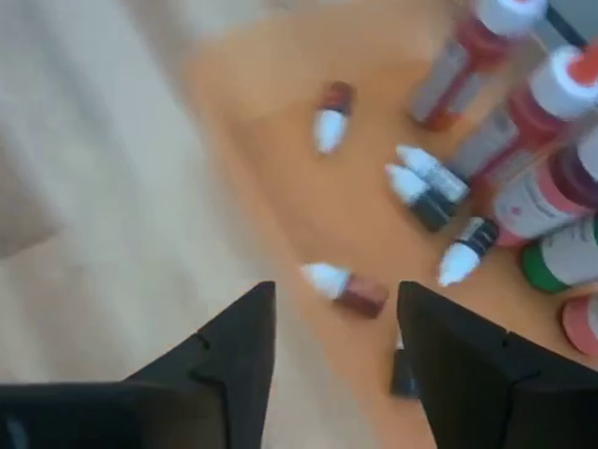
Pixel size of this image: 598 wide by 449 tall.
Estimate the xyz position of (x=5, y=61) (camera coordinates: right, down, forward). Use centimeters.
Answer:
(-18.4, -10.2, 25.2)

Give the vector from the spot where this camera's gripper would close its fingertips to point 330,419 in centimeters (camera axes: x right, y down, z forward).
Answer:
(0.6, 8.0, 9.6)

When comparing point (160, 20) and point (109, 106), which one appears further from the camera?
point (160, 20)

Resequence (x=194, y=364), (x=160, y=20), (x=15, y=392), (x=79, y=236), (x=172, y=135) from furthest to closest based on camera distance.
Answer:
(x=160, y=20)
(x=172, y=135)
(x=79, y=236)
(x=194, y=364)
(x=15, y=392)

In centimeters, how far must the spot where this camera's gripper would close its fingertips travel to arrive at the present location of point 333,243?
12.9

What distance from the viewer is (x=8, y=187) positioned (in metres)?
0.225

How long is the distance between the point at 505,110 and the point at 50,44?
0.278 meters

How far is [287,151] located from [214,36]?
0.333ft

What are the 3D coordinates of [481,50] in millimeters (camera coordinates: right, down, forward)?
(94, -89, 207)

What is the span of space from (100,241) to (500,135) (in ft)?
0.724

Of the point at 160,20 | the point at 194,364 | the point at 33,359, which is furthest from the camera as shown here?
the point at 160,20

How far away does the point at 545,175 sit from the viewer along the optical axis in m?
0.196

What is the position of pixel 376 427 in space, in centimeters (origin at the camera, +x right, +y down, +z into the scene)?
(4.0, 10.4, 20.6)

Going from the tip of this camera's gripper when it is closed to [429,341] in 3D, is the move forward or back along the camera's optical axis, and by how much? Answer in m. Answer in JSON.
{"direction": "back", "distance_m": 0.024}

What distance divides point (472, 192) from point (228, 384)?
0.731ft

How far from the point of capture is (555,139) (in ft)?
0.631

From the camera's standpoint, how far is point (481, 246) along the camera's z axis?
23.0 centimetres

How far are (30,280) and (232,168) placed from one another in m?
0.123

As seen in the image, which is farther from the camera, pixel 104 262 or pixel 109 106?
pixel 109 106

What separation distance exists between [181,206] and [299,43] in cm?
14.6

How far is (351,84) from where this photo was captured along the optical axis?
0.279 m

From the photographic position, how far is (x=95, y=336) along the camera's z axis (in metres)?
0.205

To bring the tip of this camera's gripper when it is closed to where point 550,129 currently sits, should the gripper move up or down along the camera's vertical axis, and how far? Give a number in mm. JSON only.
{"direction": "up", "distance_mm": 64}

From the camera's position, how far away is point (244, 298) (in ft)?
0.308

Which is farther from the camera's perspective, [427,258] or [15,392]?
[427,258]

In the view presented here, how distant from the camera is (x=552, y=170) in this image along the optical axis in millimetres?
191

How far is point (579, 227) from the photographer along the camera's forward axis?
201 mm
